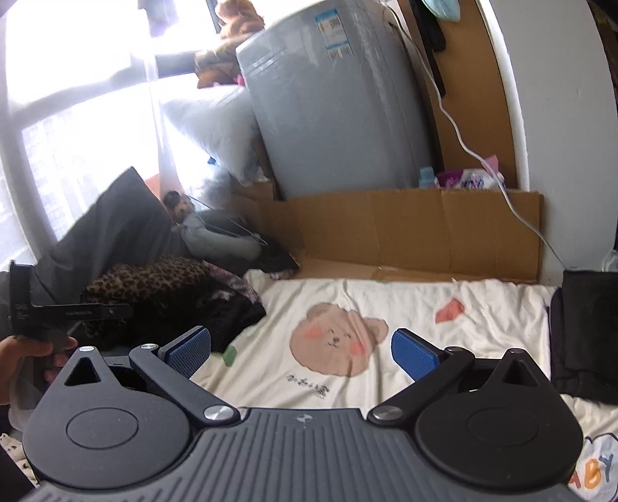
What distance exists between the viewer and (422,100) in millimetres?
762

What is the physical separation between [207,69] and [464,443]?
4.190ft

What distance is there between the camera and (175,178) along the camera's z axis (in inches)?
39.33

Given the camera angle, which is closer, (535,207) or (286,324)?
(535,207)

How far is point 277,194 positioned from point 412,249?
1.606ft

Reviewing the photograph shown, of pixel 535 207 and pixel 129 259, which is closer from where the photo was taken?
pixel 535 207

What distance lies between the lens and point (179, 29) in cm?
88.1

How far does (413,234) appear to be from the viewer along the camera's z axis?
2.262 feet

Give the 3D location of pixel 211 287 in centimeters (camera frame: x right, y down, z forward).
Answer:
(-26.1, 7.5, 77.0)

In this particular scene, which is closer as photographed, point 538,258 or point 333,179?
point 538,258

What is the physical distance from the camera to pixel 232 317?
667 millimetres

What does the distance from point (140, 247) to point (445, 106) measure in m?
1.04

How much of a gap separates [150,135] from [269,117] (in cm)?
47.4

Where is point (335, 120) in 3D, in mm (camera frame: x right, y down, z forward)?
(80, -380, 710)

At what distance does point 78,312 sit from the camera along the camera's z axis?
0.847ft

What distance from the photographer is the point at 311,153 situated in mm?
812

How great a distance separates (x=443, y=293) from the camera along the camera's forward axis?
585 millimetres
